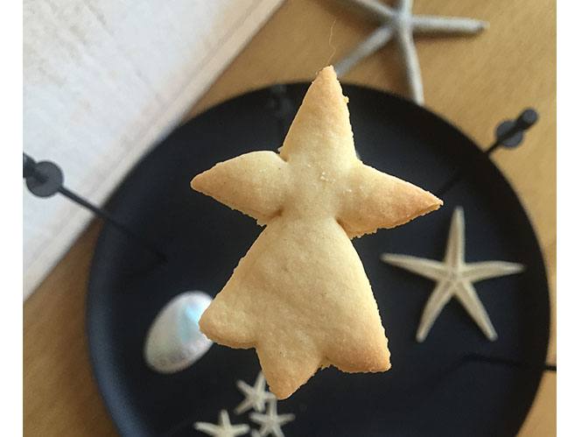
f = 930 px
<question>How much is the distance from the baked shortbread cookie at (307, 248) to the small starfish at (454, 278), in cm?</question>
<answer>Somewhere around 13.5 cm.</answer>
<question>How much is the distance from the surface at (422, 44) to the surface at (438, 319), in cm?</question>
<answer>Somewhere around 10.9 cm.</answer>
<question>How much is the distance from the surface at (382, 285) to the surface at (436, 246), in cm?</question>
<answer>Somewhere around 2.5 cm.</answer>
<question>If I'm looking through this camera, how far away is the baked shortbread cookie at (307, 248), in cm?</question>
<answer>Around 21.9 cm.</answer>
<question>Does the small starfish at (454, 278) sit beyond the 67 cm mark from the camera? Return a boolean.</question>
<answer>false</answer>
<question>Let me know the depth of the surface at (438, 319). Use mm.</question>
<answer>Close to 345 mm.</answer>
